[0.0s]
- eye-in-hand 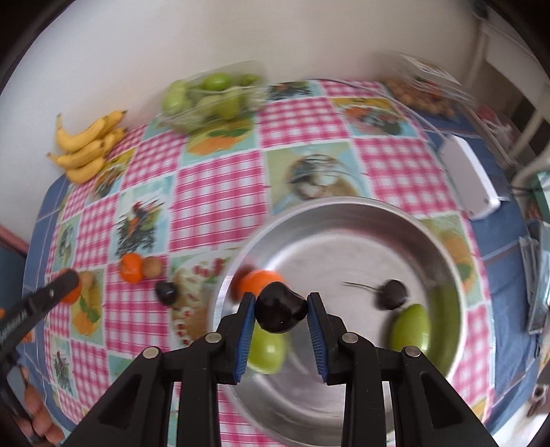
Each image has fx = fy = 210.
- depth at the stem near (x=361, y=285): 19 centimetres
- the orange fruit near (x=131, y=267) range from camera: 20 centimetres
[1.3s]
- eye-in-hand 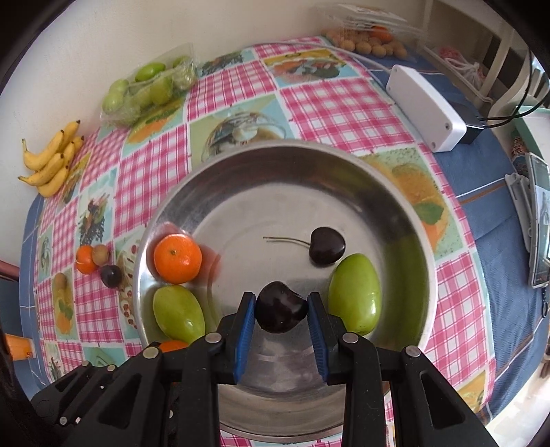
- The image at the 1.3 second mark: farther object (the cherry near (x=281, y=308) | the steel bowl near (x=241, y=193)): the steel bowl
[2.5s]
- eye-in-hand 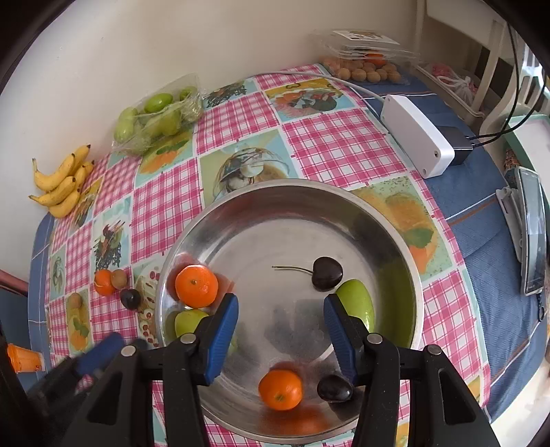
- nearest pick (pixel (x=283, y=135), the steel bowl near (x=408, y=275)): the steel bowl near (x=408, y=275)
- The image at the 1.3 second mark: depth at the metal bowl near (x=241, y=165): 17 centimetres
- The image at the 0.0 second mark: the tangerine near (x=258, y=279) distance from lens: 17 centimetres
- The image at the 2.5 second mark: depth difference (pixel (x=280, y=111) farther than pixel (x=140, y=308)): 6 centimetres
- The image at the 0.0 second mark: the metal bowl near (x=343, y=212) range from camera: 19 centimetres
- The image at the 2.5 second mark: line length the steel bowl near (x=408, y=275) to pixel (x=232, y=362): 18 centimetres
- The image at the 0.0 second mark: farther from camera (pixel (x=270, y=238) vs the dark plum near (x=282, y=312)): pixel (x=270, y=238)
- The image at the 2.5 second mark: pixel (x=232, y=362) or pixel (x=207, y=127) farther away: pixel (x=207, y=127)
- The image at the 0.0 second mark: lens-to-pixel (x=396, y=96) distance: 28 centimetres
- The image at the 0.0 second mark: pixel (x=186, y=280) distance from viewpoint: 21 centimetres
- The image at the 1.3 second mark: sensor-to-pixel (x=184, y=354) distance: 7 centimetres
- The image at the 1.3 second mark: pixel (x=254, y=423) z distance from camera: 12 centimetres
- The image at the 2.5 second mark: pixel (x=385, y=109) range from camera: 22 centimetres
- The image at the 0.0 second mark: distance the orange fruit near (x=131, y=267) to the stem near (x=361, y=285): 25 centimetres
